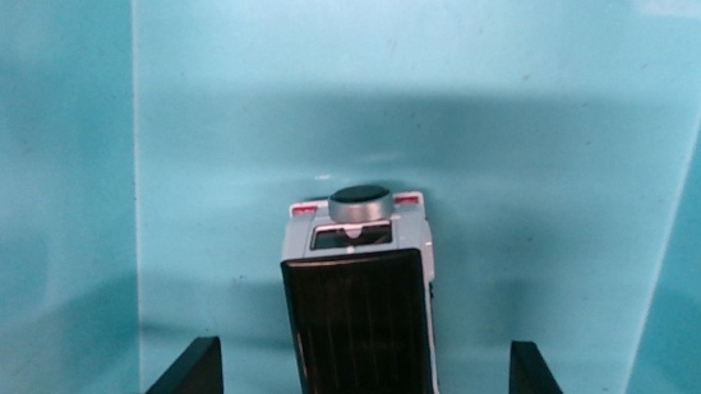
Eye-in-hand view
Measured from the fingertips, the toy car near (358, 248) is 38 mm away.
